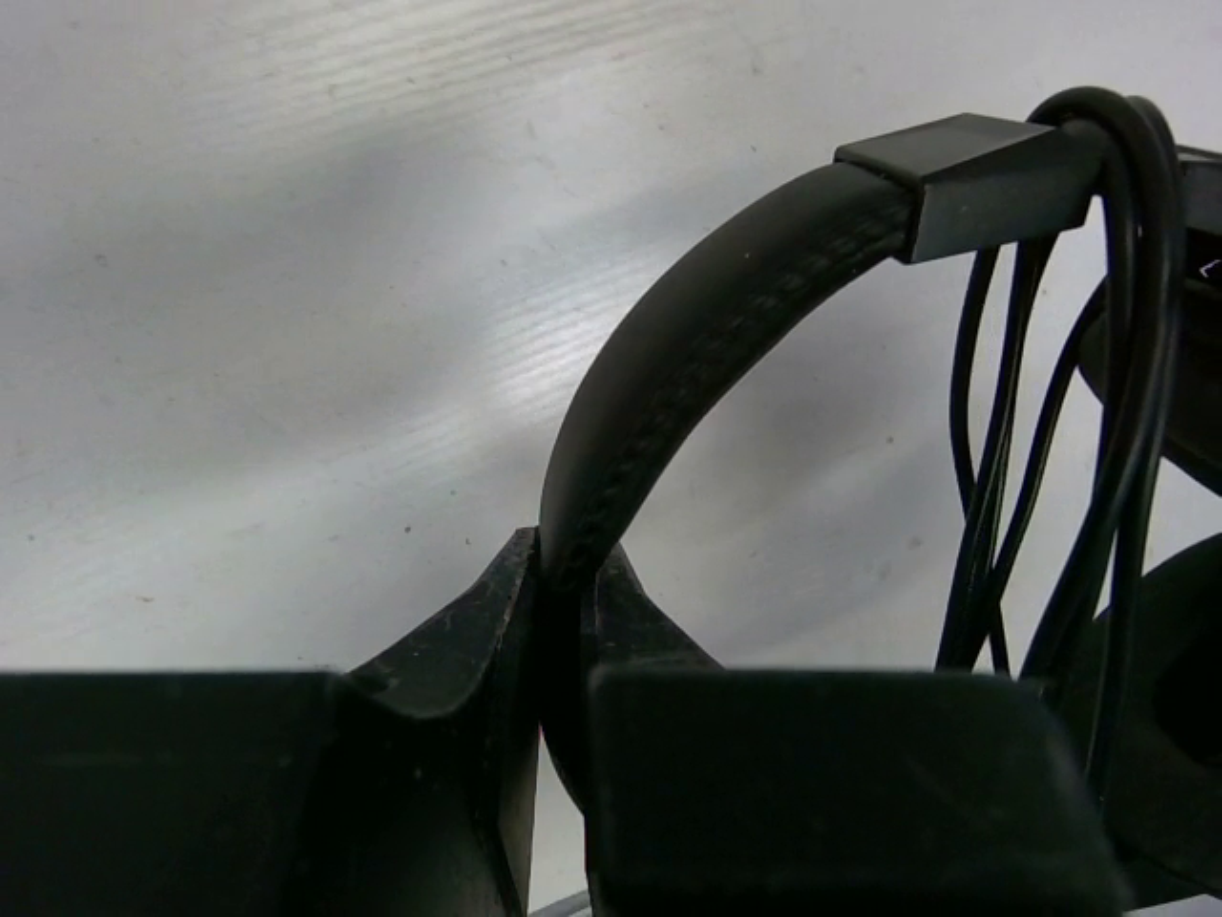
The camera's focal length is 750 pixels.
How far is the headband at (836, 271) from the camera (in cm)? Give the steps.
Actual size ~ 8.3 cm
Endpoints: (542, 487), (1038, 124)
Apparent size = sqrt((1038 - 542)**2 + (487 - 124)**2) = 615 px
Distance from the camera = focal length * actual size / apparent size = 750 * 8.3 / 615 = 10.1 cm
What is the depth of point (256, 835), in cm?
3.2
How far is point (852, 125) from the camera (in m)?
0.22
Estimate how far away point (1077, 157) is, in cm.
9.2
